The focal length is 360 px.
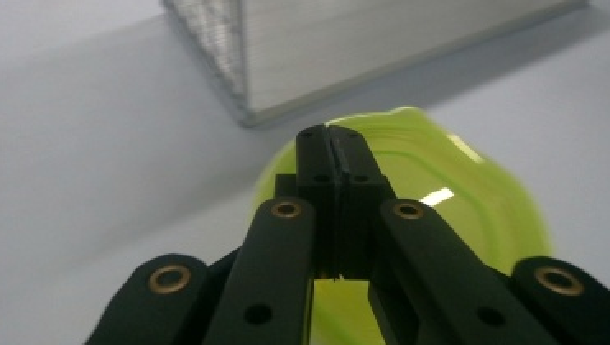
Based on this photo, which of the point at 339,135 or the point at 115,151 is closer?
the point at 339,135

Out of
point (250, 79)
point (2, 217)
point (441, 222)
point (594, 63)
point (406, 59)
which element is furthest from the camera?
point (594, 63)

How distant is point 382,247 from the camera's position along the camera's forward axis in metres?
0.076

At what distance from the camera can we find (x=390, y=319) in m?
0.074

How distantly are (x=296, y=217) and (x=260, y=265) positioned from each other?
0.017 m

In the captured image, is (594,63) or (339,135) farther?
(594,63)

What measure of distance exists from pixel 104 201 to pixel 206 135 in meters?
0.069

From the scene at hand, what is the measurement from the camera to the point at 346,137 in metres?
0.119

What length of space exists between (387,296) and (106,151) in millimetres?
194

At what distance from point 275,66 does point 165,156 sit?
0.097 meters

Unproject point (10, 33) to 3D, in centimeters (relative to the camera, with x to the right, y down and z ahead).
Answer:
(-22.4, -10.6, 26.5)

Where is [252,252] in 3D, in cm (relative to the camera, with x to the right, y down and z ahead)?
(-1.0, 1.5, 6.6)

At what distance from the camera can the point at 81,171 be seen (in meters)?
0.201

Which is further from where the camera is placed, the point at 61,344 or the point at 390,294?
the point at 61,344

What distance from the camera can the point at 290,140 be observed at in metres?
0.227

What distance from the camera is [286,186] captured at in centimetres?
9.6

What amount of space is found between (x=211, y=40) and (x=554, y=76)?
0.917 ft

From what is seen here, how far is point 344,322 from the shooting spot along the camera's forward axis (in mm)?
164

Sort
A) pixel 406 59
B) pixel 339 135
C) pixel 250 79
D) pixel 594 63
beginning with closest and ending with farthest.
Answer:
pixel 339 135
pixel 250 79
pixel 406 59
pixel 594 63

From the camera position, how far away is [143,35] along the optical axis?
0.913 ft

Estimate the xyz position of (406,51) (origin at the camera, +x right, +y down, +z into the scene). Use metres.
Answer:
(0.078, -0.092, 0.270)

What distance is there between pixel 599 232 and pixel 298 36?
0.233 meters

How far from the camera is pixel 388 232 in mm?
74
